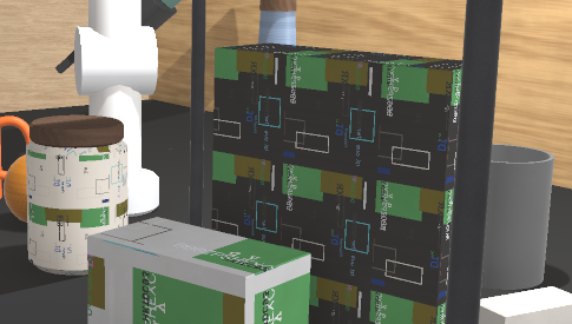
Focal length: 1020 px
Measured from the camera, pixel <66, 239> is 81 cm away.
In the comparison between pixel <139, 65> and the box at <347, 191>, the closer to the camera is the box at <347, 191>.
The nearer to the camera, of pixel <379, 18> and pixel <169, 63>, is pixel <379, 18>.
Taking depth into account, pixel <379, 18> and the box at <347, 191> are 80 cm apart.
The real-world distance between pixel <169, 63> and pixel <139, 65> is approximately 78 cm.
